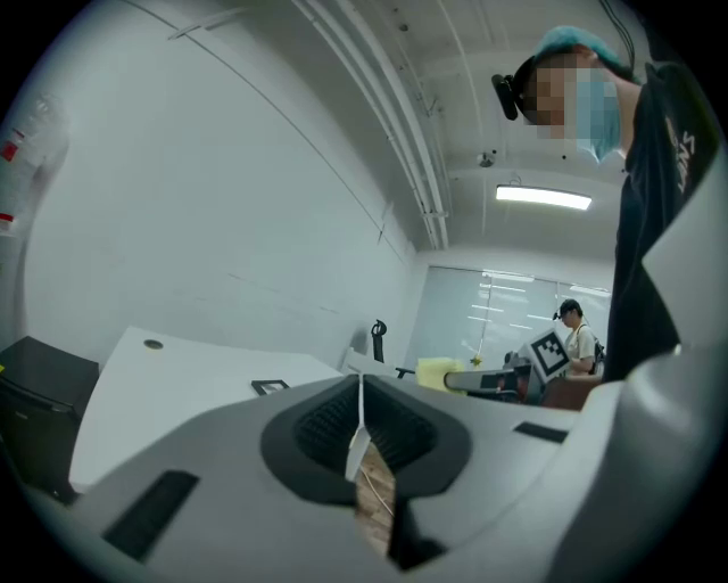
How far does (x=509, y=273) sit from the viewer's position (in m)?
2.154

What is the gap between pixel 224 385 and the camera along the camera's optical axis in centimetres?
36.0

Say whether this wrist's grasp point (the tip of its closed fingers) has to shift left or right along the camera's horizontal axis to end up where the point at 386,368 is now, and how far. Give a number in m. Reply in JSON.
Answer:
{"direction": "right", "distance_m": 0.136}

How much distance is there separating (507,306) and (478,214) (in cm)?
167.1

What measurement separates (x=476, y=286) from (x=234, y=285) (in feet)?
9.441

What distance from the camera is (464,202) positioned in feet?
8.451

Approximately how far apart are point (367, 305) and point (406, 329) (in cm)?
108.5

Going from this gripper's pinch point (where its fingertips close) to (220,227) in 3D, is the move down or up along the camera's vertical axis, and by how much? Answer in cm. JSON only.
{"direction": "up", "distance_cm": 38.0}

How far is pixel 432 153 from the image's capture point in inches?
67.01

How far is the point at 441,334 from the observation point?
2424mm

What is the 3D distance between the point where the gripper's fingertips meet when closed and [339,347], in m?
1.603

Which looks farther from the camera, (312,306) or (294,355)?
(312,306)

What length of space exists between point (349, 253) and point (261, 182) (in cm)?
91.5

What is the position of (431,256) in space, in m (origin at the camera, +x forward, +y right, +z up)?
(2.794, 1.155, 0.595)

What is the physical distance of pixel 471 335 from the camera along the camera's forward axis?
7.303 ft

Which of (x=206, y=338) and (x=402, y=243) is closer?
(x=206, y=338)

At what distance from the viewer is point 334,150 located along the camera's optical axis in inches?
46.56

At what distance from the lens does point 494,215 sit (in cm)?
243.8

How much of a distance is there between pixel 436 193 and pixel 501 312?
1892 mm

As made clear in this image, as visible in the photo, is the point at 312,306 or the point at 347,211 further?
the point at 347,211

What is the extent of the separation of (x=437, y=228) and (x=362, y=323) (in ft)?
6.117

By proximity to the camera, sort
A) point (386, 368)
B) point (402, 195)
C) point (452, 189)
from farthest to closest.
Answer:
1. point (452, 189)
2. point (402, 195)
3. point (386, 368)

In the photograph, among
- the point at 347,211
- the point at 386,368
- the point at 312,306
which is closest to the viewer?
the point at 386,368

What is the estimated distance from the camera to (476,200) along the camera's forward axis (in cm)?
244.6

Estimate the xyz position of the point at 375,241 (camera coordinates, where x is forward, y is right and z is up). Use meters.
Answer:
(1.863, 0.131, 0.552)

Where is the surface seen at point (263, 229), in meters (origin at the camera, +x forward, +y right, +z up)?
(0.889, -0.589, 0.363)

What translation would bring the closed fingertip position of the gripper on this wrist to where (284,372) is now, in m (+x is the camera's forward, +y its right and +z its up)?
(0.499, -0.322, -0.270)
